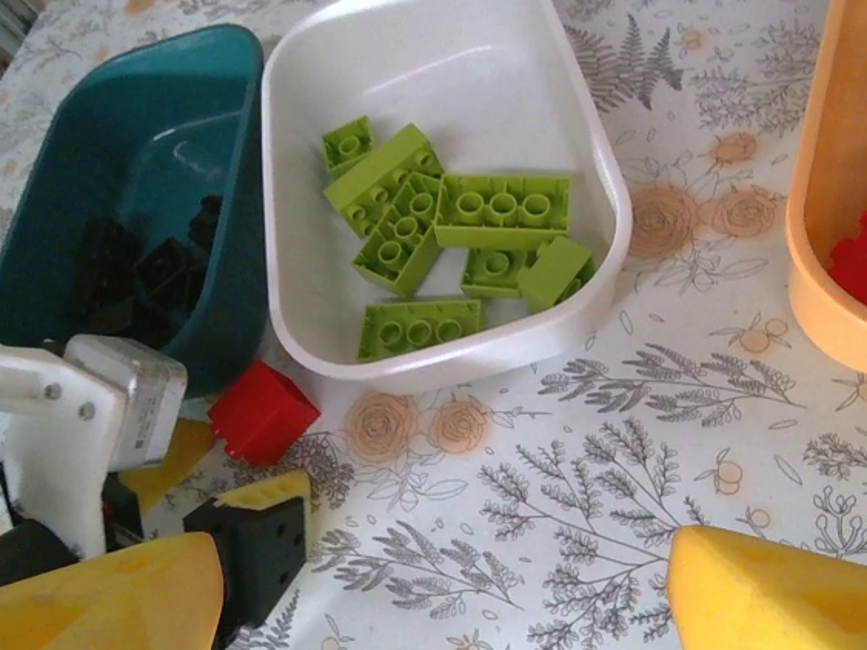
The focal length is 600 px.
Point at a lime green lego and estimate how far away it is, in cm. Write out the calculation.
Pixel: (362, 193)
Edge pixels: (342, 214), (428, 145)
Apparent size = sqrt((428 - 342)^2 + (214 - 145)^2) = 110 px
Actual size: about 6.1 cm
Depth = focal length * actual size / apparent size = 600 * 6.1 / 110 = 33.3 cm
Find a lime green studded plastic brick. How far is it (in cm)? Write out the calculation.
Pixel: (396, 328)
Edge pixels: (362, 334), (480, 321)
Apparent size = sqrt((480 - 362)^2 + (334 - 321)^2) = 119 px
Actual size: about 6.2 cm
Depth = focal length * actual size / apparent size = 600 * 6.2 / 119 = 31.3 cm
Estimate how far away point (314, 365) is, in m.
0.255
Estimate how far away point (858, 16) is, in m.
0.298
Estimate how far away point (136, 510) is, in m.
0.241
